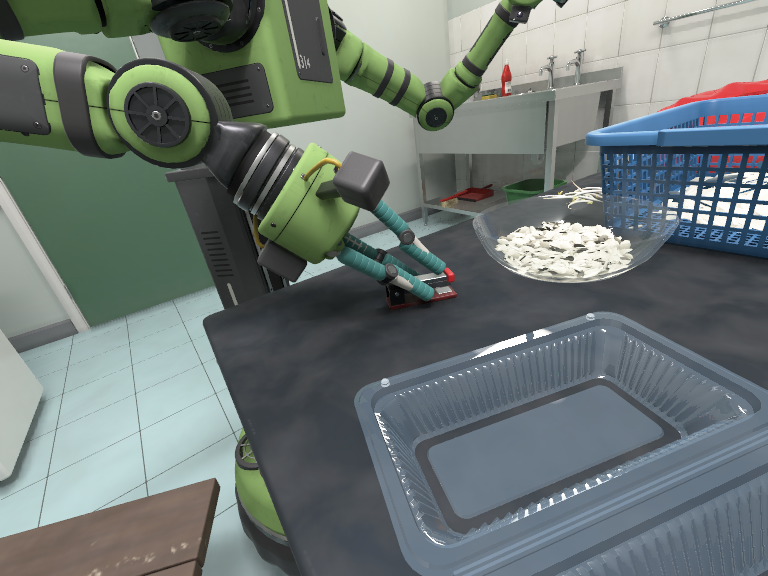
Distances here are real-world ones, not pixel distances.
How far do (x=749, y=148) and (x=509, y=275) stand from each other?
8.49 inches

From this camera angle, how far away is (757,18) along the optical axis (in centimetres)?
155.4

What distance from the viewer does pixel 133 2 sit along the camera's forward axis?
1.059ft

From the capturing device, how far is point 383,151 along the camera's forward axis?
289.8 centimetres

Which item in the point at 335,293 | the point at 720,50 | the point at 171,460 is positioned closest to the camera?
the point at 335,293

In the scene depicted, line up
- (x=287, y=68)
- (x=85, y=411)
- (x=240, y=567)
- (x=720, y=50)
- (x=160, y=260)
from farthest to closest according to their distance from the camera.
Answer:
(x=160, y=260)
(x=720, y=50)
(x=85, y=411)
(x=240, y=567)
(x=287, y=68)

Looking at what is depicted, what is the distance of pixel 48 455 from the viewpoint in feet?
4.164

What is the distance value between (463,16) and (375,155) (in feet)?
4.036

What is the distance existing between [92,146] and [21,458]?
1.677 metres

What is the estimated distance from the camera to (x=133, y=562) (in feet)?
1.661

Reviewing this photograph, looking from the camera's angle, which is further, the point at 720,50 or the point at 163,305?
the point at 163,305

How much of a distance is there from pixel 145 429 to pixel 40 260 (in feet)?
4.425

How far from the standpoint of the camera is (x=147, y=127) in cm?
22.0

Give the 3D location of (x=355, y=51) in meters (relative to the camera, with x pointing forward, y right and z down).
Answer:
(0.726, -0.058, -0.482)

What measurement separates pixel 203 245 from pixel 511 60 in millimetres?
2725

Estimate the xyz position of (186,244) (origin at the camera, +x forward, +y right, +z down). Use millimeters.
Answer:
(2319, -1286, -283)

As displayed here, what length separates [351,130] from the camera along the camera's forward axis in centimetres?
269.7

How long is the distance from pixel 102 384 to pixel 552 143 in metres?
2.493

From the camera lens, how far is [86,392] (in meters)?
1.580

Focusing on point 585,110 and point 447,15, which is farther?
point 447,15

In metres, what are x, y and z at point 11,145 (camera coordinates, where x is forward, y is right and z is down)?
(1.766, -1.846, -0.706)

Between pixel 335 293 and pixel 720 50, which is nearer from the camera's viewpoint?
pixel 335 293

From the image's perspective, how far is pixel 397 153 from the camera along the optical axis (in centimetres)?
297.4
